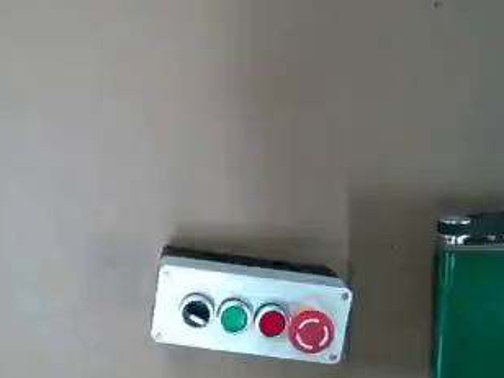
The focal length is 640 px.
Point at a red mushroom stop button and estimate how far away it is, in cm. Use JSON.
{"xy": [311, 331], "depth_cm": 54.0}
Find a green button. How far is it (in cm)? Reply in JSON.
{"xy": [231, 318], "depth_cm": 54.8}
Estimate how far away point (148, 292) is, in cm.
62.3
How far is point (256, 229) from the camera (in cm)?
61.4
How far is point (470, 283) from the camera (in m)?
0.56
